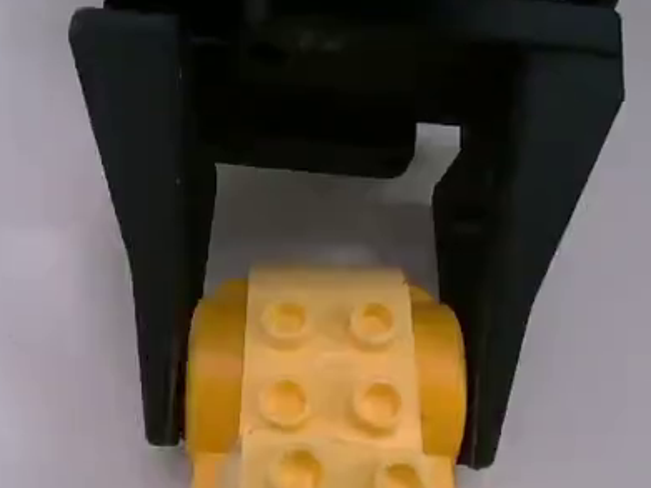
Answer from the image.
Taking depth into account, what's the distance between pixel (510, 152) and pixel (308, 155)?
6.1 cm
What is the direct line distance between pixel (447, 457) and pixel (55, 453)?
8.8 cm
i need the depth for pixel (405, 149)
16.9 cm
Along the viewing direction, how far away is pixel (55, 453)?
14.2 cm
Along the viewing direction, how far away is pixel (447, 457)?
11.4 cm
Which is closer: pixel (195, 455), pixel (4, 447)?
pixel (195, 455)
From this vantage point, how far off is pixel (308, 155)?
16.9 cm
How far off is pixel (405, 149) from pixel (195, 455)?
9.3 cm
